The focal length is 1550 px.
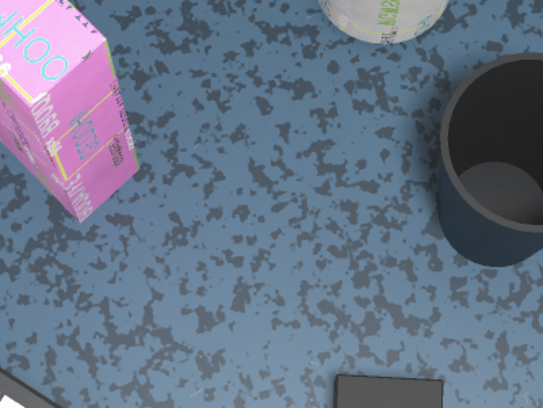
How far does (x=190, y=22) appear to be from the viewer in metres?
0.75

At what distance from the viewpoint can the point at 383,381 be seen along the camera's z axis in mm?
680

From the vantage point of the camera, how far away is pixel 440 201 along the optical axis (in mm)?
688

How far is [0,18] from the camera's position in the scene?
0.57 meters

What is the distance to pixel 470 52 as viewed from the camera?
0.75 m

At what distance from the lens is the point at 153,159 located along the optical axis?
73.4 cm

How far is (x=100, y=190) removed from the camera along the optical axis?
71.0 centimetres

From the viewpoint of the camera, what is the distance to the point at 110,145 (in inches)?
26.42

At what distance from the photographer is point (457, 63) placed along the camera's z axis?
0.75 m
